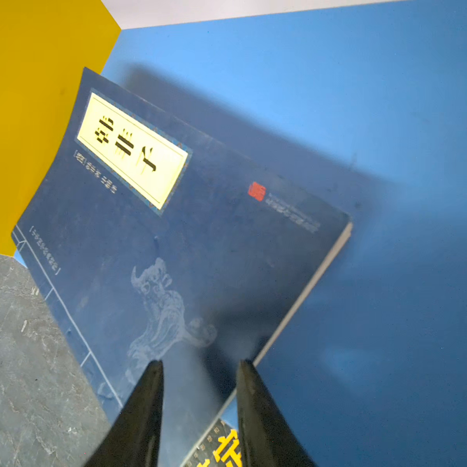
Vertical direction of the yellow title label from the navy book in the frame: up
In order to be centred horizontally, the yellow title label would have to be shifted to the right.
